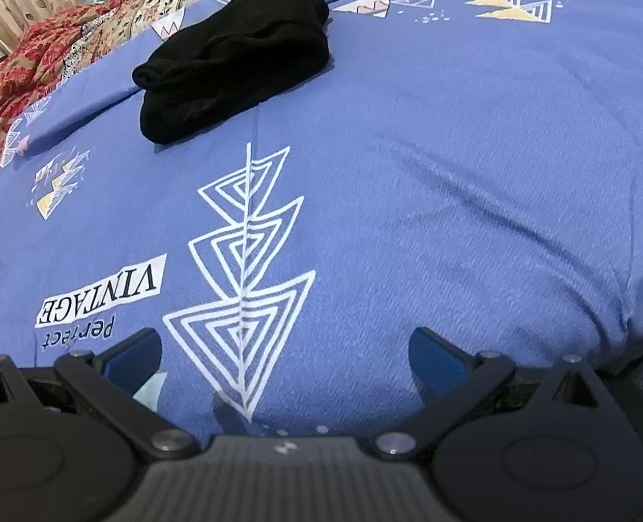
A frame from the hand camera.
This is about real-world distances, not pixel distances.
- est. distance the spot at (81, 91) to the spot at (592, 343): 72.6 cm
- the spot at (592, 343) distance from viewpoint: 10.4 cm
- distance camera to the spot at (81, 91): 51.2 cm
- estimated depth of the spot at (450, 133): 17.4 cm
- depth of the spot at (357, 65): 24.8 cm
